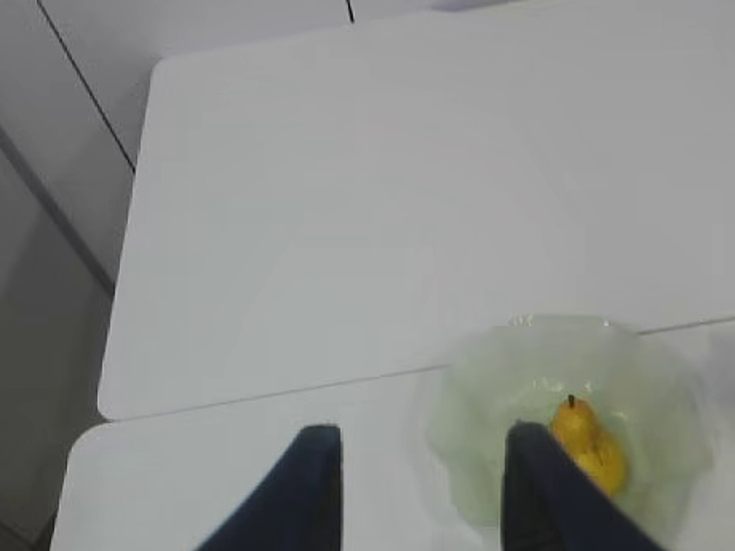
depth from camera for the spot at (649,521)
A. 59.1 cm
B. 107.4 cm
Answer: A
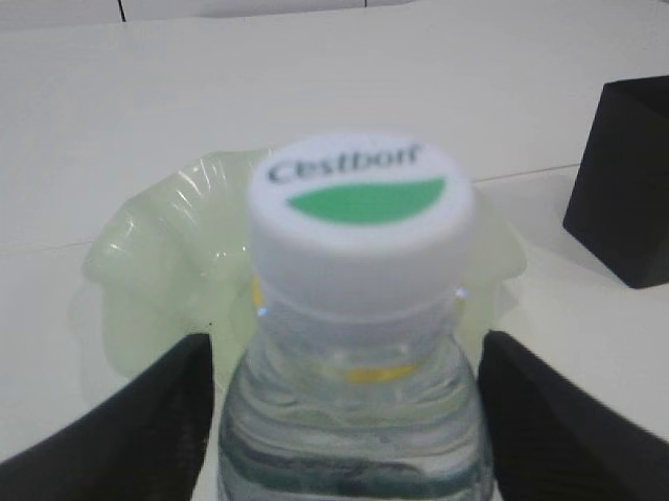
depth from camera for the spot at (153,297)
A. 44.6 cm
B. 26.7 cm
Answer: B
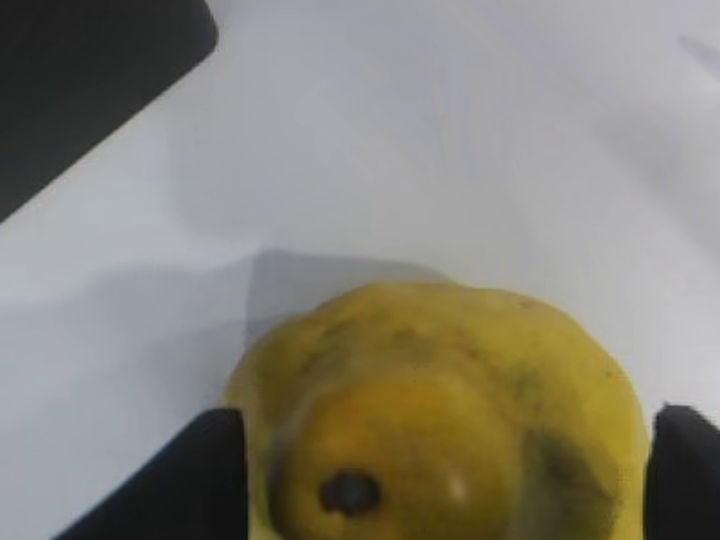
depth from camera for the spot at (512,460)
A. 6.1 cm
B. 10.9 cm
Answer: B
